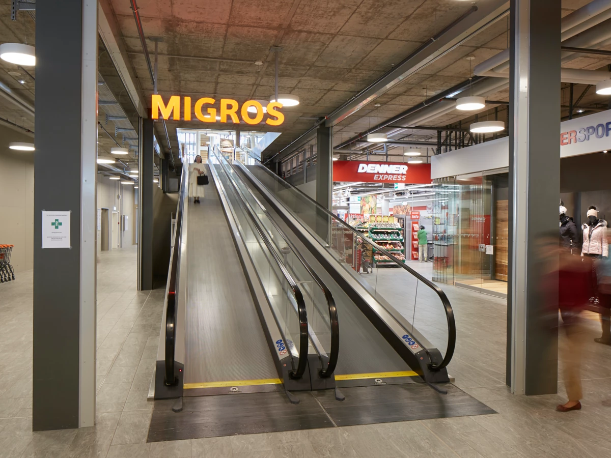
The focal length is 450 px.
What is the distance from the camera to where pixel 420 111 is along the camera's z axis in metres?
11.3

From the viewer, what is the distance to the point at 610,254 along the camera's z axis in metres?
4.24

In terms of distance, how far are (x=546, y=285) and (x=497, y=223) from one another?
8.92 m

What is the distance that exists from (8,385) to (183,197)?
8.62 m

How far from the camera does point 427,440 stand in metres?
3.50

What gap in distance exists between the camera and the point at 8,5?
5.86 metres

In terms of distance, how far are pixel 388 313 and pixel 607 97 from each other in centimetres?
872

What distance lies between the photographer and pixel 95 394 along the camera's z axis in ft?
12.7

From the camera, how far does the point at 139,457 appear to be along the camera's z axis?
3.18m

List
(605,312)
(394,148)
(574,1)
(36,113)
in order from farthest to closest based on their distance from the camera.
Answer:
1. (394,148)
2. (574,1)
3. (605,312)
4. (36,113)

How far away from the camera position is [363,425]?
148 inches

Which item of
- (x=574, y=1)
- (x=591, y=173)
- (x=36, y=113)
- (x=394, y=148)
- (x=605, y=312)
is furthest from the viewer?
(x=394, y=148)

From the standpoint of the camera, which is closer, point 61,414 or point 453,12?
point 61,414

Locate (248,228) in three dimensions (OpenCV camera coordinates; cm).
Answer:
(-119, -2, 947)

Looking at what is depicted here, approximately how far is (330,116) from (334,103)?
942 mm

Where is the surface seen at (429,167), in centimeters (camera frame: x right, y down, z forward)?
(435, -215, 1593)

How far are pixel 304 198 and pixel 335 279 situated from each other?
13.2 feet

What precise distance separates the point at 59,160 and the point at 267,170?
12.0 metres

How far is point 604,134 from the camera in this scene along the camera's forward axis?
7874mm

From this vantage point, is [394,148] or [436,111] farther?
[394,148]

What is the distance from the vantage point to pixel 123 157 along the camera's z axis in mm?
18782

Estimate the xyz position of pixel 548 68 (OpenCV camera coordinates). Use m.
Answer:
(2.37, -1.57, 4.44)

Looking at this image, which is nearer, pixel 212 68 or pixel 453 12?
pixel 453 12
